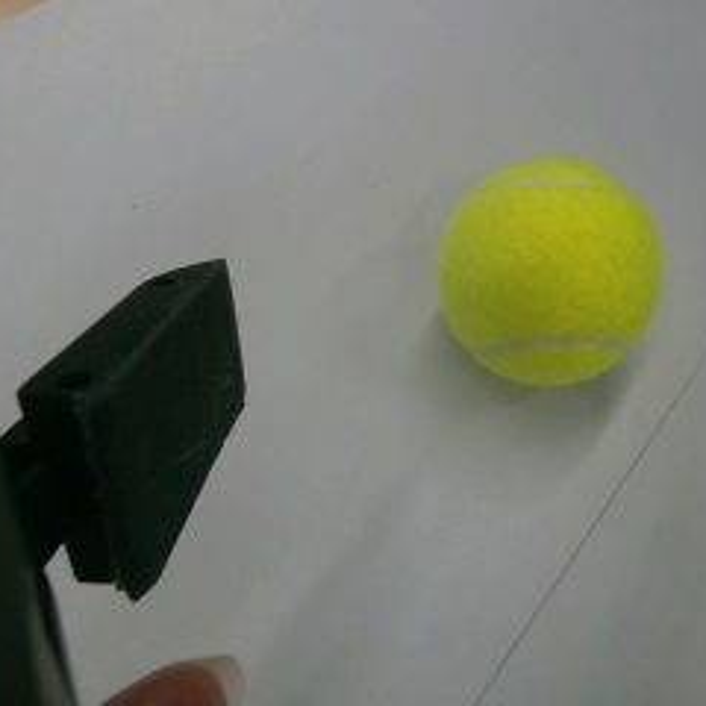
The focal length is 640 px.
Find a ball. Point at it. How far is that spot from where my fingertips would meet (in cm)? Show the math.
Where the fingertips would meet: pixel (477, 325), depth ≈ 10.8 cm
Ball: pixel (548, 272), depth ≈ 16.4 cm
Forward = object depth - fingertip depth = 16.4 - 10.8 = 5.6 cm
Right of the fingertips ≈ 2.1 cm
Down from the fingertips ≈ -1.6 cm
Distance = sqrt(forward^2 + right^2 + down^2) = sqrt(5.6^2 + 2.1^2 + (-1.6)^2) = 6.2 cm
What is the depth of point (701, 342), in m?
0.233
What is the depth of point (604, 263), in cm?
16.5
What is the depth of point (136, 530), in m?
0.074
